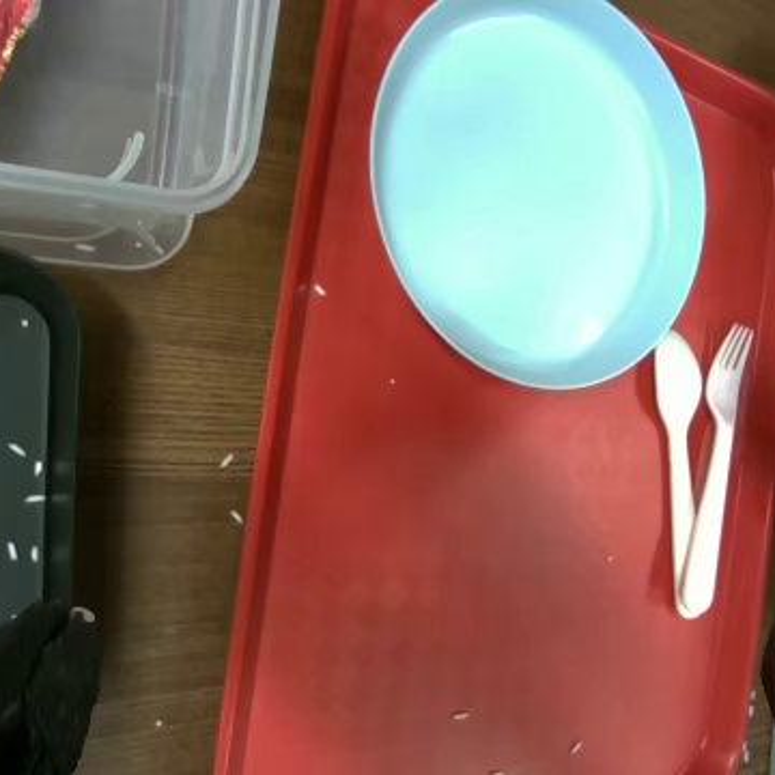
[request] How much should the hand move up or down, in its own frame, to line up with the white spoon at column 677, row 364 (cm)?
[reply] down by 7.8 centimetres
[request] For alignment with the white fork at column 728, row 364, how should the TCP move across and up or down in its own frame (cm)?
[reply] right by 16.6 centimetres; down by 8.6 centimetres
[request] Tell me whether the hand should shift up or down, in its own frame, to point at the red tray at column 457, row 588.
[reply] down
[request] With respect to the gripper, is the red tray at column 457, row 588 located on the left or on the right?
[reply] right
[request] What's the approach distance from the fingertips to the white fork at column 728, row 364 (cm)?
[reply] ~28.5 centimetres
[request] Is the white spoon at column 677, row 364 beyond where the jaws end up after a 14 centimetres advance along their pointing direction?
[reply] yes
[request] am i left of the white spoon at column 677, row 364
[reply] yes
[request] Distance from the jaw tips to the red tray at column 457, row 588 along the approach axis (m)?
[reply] ~0.177 metres
